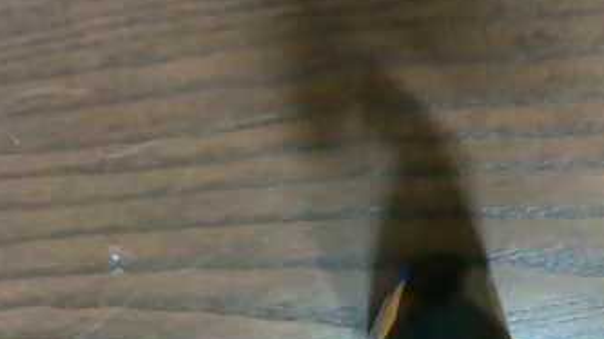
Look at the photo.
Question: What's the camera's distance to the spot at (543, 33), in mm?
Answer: Approximately 165 millimetres

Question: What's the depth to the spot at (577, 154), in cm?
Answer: Approximately 16.5 centimetres

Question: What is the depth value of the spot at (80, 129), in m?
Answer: Approximately 0.200 metres

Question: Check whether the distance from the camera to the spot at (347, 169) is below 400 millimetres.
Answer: Yes

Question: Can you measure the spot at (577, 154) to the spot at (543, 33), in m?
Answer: Approximately 0.037 metres

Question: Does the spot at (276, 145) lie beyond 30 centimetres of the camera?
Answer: No

